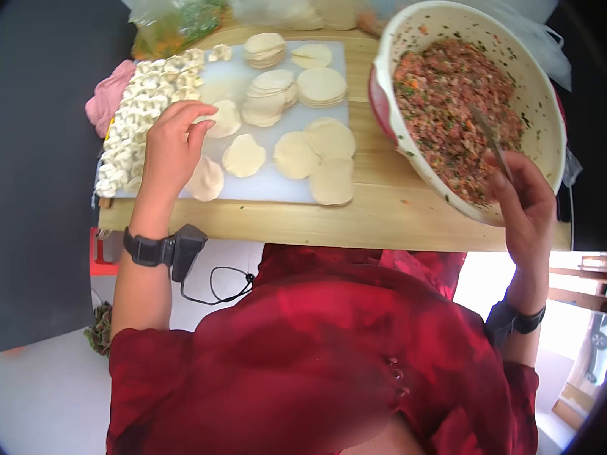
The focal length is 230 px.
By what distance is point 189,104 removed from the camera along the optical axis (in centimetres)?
22.4

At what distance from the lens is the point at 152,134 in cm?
20.3

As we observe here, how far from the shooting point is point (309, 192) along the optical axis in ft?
1.010

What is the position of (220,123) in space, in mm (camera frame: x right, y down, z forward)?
(-125, -159, 316)

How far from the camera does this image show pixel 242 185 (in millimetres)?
312

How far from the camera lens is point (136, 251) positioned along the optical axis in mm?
217

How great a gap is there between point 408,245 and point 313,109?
0.797 ft

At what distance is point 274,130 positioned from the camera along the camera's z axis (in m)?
0.314

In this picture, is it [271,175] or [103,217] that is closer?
[271,175]

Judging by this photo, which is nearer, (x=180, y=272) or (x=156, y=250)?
(x=156, y=250)

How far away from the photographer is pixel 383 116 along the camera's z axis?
213 millimetres

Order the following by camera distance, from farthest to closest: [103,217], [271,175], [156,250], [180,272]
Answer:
[103,217] > [271,175] > [180,272] > [156,250]

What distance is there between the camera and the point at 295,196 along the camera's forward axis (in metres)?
0.310

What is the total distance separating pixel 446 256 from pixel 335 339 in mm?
439

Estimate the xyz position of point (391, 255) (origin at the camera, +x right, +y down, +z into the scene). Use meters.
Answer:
(0.162, 0.052, 0.407)

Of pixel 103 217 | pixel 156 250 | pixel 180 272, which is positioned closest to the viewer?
pixel 156 250

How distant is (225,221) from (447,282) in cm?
50.1

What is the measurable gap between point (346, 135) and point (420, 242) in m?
0.189

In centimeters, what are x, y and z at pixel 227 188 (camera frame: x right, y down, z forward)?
(-10.6, -5.4, 31.3)

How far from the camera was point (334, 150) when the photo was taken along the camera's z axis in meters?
0.307

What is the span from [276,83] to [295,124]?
71 mm

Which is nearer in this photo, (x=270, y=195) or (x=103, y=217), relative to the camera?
(x=270, y=195)

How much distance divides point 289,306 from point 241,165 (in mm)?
207
